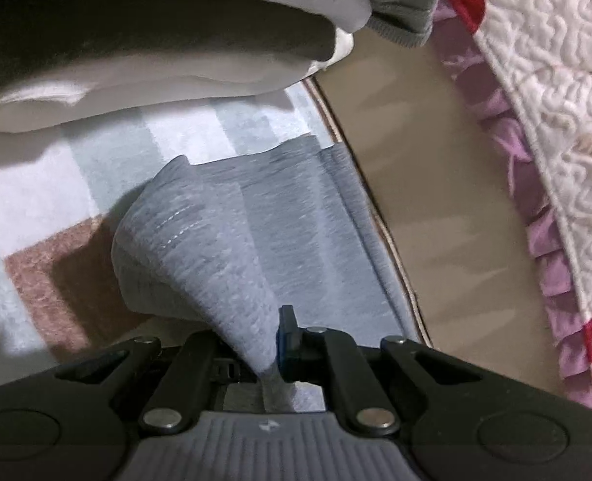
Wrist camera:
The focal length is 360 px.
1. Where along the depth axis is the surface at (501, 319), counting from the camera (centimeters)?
~43.1 cm
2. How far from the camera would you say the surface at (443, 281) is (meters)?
~0.458 m
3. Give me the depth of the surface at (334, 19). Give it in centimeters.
~20.9 cm
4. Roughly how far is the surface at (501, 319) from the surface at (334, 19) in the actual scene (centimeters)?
~42.2 cm
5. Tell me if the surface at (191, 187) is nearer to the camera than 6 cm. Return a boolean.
false
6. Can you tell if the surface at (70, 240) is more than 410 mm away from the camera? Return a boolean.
false
